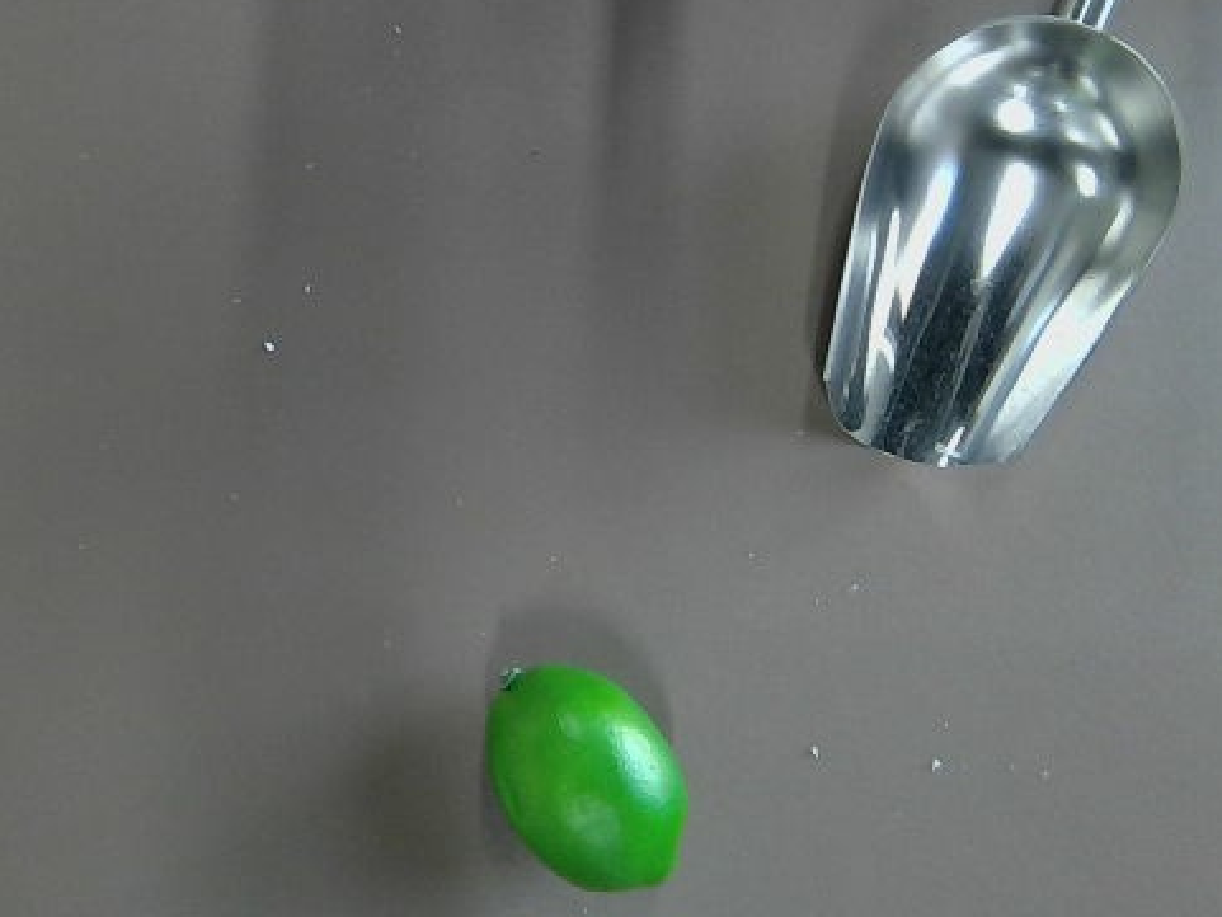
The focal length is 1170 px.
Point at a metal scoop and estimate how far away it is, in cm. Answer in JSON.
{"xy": [999, 273], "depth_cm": 38.1}
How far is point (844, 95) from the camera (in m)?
0.412
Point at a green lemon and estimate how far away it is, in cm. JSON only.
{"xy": [588, 781], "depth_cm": 34.2}
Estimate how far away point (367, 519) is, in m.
0.393
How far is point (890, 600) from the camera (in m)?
0.394
